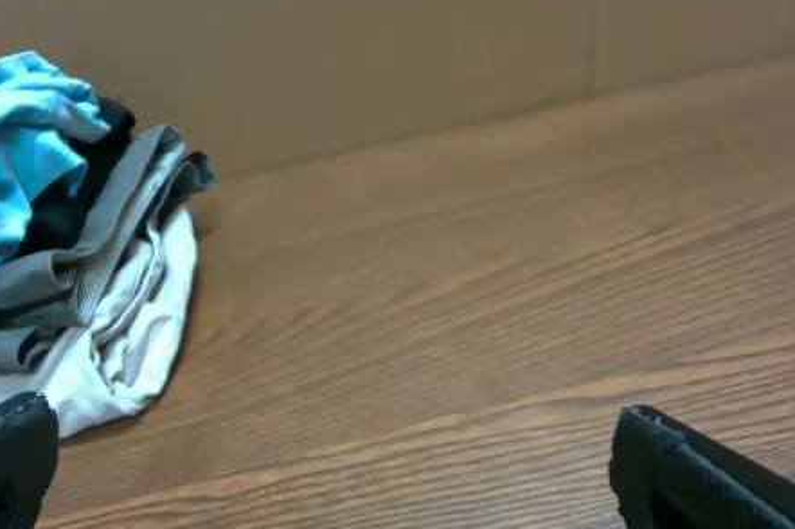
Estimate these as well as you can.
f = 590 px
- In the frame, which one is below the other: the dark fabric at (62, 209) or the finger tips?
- In the frame, the finger tips are below the dark fabric at (62, 209).
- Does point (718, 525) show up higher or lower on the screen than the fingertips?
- In the photo, point (718, 525) appears lower than the fingertips.
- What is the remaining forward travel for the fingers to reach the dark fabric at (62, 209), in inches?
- 10 in along the approach axis.
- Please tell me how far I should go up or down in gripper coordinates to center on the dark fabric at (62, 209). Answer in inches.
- It's 3 in down in the gripper's frame.
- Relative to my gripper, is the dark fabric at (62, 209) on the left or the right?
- Left, that's it.
